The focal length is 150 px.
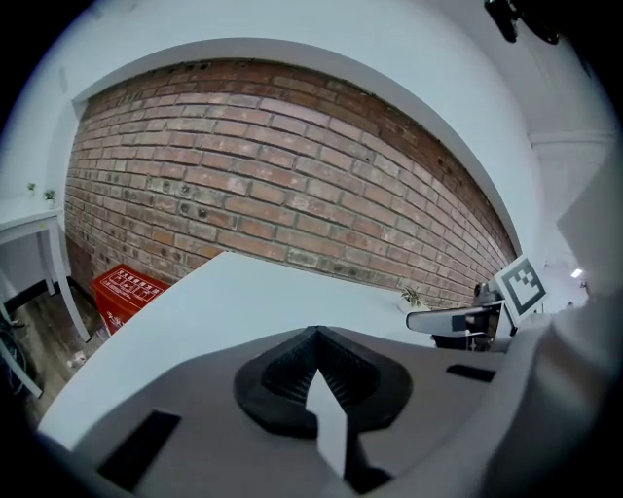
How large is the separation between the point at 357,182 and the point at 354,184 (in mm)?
13

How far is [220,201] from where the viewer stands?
0.407 m

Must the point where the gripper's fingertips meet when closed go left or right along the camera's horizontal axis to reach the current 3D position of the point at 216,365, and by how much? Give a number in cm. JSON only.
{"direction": "left", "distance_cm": 5.2}

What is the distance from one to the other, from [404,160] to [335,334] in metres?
0.628

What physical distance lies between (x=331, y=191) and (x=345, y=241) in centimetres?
17.5

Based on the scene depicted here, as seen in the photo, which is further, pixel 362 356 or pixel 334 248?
pixel 334 248

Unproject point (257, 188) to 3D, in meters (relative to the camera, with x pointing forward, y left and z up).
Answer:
(0.415, 0.170, 0.192)

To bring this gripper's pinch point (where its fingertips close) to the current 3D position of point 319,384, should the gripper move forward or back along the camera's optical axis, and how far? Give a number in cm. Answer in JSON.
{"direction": "forward", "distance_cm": 3.7}

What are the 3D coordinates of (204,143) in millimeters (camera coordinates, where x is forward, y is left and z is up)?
(349, 350, 349)

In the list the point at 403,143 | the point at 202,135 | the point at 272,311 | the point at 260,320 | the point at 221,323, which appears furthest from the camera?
the point at 403,143

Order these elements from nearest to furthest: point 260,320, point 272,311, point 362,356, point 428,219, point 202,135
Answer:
1. point 362,356
2. point 260,320
3. point 272,311
4. point 202,135
5. point 428,219

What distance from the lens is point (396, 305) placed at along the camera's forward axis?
43.6cm

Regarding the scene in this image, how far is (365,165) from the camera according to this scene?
1.445ft

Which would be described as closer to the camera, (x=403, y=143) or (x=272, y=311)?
(x=272, y=311)

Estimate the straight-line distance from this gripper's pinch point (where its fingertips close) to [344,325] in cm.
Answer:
20.5

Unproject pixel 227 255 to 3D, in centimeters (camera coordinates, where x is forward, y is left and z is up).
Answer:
(41.7, 26.4, -1.5)

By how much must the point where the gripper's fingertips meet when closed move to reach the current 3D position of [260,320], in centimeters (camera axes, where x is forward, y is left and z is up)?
(11.6, 9.6, -6.5)

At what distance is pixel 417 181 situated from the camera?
477 millimetres

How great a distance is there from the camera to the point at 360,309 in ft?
1.171

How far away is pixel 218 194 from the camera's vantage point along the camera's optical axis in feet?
1.312

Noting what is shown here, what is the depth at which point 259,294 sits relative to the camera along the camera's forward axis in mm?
296

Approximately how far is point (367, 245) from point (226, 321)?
1.561 feet

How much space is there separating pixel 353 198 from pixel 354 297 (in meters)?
0.316

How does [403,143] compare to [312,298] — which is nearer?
[312,298]

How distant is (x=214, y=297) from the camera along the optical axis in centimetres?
23.4

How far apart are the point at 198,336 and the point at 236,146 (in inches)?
19.71

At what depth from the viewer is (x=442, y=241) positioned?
565 millimetres
